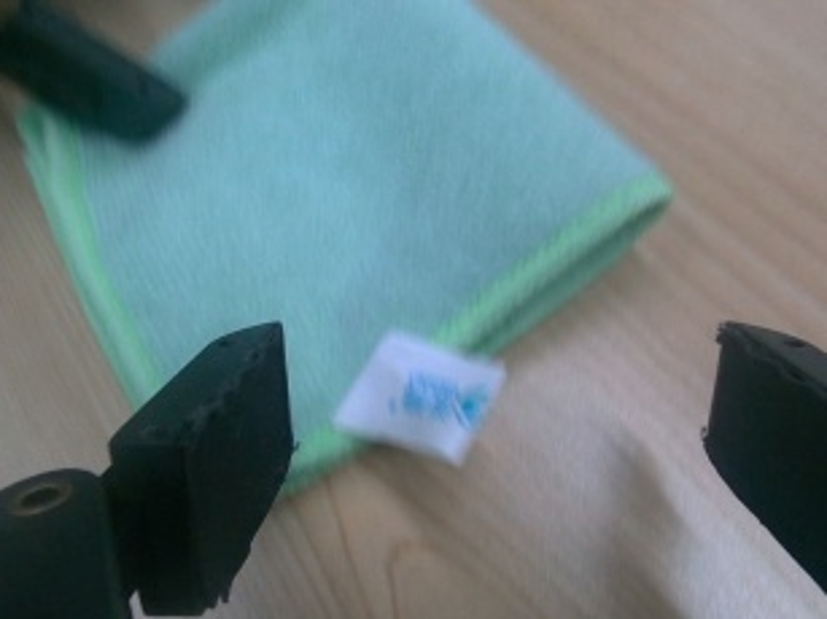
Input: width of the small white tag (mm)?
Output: 28
